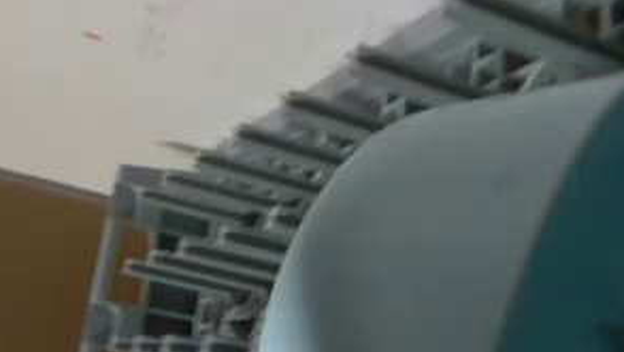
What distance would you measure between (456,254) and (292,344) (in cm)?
2.5

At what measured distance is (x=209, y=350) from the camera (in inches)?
18.61

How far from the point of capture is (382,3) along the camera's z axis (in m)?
0.347

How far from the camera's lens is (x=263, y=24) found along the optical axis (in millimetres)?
374

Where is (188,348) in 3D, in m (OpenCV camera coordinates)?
(-0.089, 0.123, 0.494)

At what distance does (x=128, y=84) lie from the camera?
0.459 meters

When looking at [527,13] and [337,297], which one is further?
[527,13]

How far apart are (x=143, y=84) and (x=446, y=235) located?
0.394 m

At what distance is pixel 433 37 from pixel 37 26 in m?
0.232

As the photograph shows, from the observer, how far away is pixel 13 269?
665mm

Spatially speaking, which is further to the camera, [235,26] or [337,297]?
[235,26]

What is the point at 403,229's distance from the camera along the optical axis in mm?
96

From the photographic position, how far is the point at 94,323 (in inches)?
19.58

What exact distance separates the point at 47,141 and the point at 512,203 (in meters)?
0.552

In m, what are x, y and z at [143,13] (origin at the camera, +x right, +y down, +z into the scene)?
(-0.094, -0.091, 0.374)

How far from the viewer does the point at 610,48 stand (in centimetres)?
22.5

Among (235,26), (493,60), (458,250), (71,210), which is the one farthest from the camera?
(71,210)

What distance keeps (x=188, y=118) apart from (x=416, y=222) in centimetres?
42.3

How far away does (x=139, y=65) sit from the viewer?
43.1cm

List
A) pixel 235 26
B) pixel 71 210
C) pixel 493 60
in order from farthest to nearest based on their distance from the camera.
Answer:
pixel 71 210
pixel 235 26
pixel 493 60

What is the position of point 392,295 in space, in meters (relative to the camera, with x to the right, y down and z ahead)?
(0.010, 0.015, 0.092)

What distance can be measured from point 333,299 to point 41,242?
656 mm

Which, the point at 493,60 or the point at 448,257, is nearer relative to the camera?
the point at 448,257
